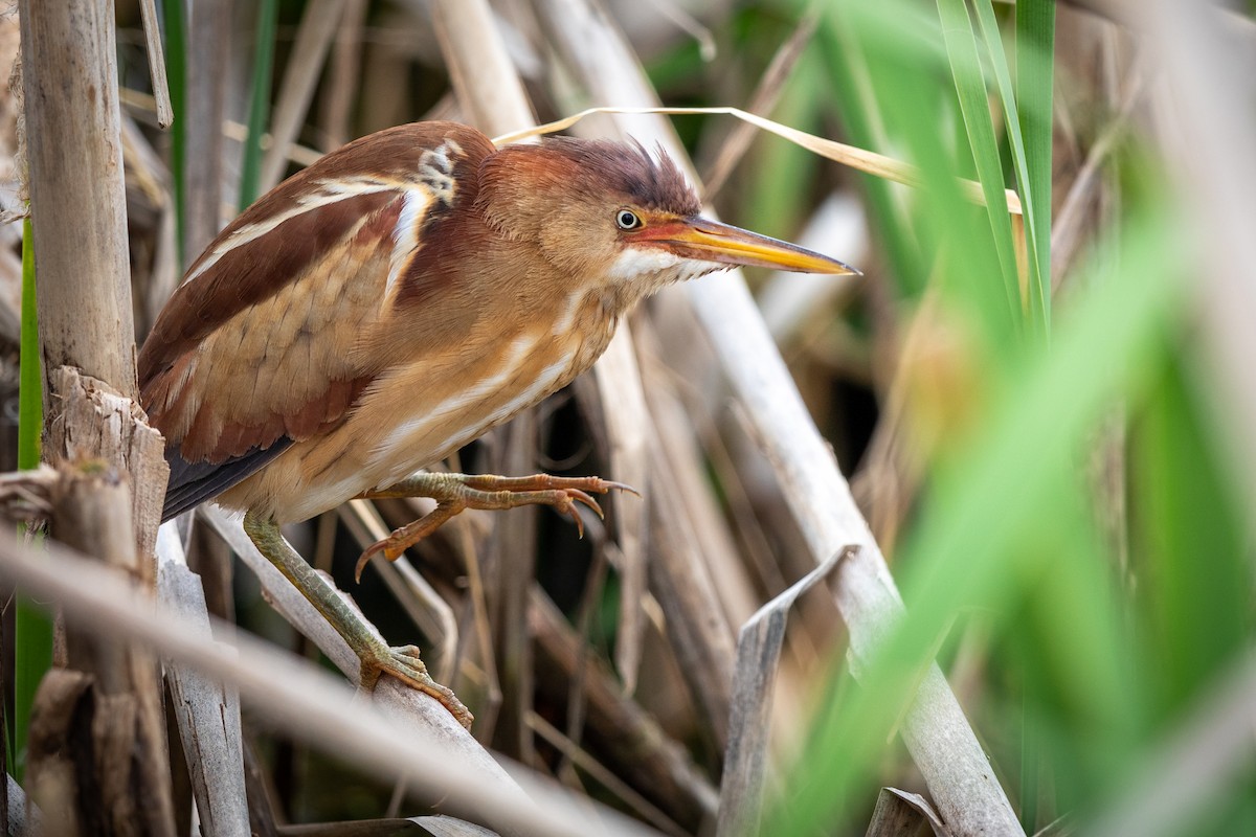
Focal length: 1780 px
The dried grass blade at (x=786, y=133) and the bird at (x=413, y=333) are 10.9 centimeters apart.
The distance from the camera to the dried grass blade at (x=786, y=133) comes out to 44.9 centimeters.
Measured from the camera, the bird at (x=413, y=333) is 46.2 centimeters away.
Straight-line distance, the spot at pixel (x=1086, y=611) to the spot at pixel (x=1238, y=270): 11.7 centimeters.
The spot at pixel (x=1011, y=487) sits 34.6 centimeters from the camera.
